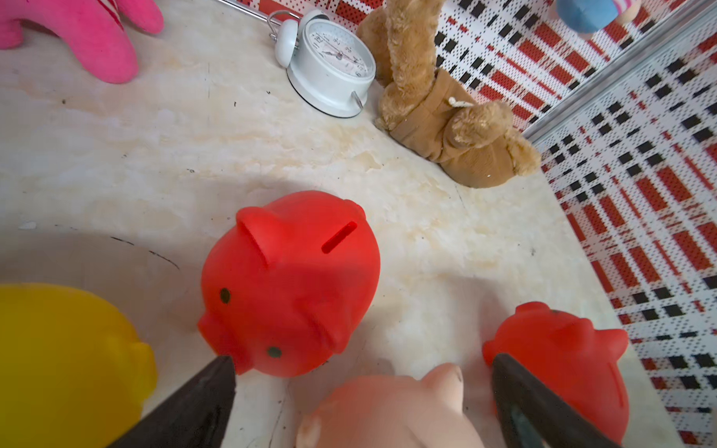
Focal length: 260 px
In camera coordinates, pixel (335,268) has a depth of 0.144 m.
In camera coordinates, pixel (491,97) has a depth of 0.635 m.
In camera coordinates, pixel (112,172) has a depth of 0.205 m.
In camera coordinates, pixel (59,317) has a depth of 0.105 m.
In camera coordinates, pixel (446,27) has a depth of 0.493 m.
